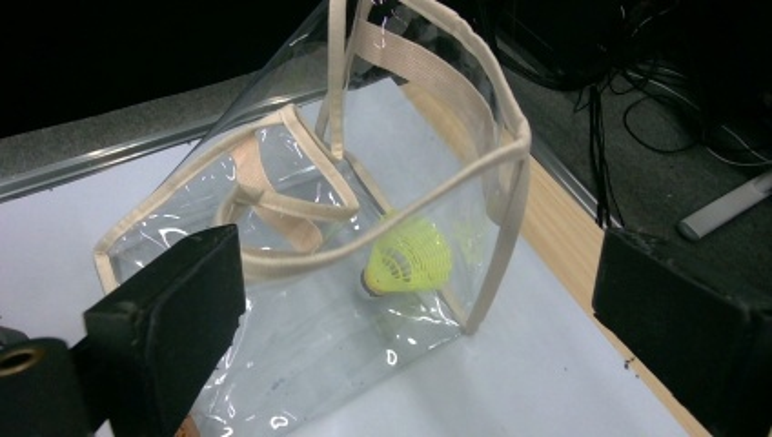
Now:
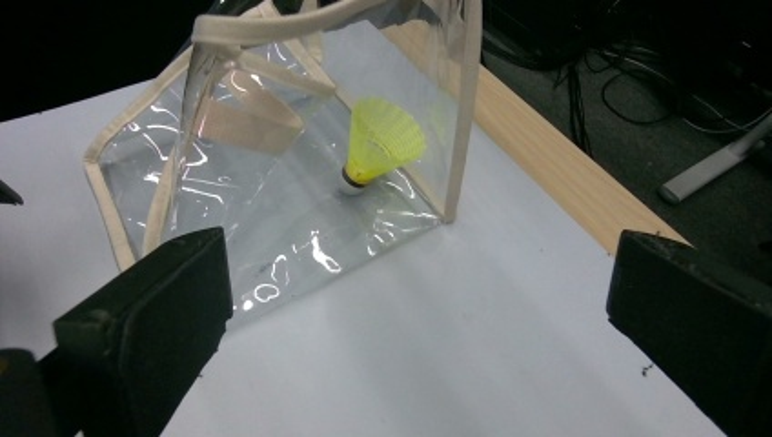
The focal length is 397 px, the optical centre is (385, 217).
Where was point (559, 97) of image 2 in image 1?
[580, 120]
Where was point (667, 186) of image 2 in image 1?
[686, 222]
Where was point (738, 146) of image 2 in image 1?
[764, 182]
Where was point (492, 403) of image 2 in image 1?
out of view
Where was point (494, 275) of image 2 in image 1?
[516, 399]
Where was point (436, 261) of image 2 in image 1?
[455, 380]
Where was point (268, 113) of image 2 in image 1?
[288, 243]
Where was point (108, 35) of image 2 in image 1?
[124, 48]
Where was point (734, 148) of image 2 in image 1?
[760, 183]
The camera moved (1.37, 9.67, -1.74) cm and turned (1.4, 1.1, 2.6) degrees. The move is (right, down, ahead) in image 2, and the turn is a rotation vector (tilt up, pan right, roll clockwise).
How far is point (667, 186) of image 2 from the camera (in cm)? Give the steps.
Same point in image 1: (686, 222)
Lens distortion: small
Corrected for the turn = (686, 222) rotated by (-1.4, -1.1, -2.6) degrees = (674, 218)
Parallax in y = 218 - 186 = 32 px
Pixels from centre = 218 - 217 = 1 px
Depth = (focal length × move down - pixels from centre × move ahead) / parallax = (397 × 9.67 - 1 × (-1.74)) / 32 = (3838.99 - (-1.74)) / 32 = 3840.73 / 32 = 120.0 cm
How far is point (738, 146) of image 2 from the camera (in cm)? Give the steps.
Same point in image 1: (764, 182)
Lens distortion: small
Corrected for the turn = (764, 182) rotated by (-1.4, -1.1, -2.6) degrees = (747, 176)
Parallax in y = 176 - 146 = 30 px
Pixels from centre = 176 - 217 = -41 px
Depth = (focal length × move down - pixels from centre × move ahead) / parallax = (397 × 9.67 - (-41) × (-1.74)) / 30 = (3838.99 - 71.34) / 30 = 3767.65 / 30 = 125.6 cm
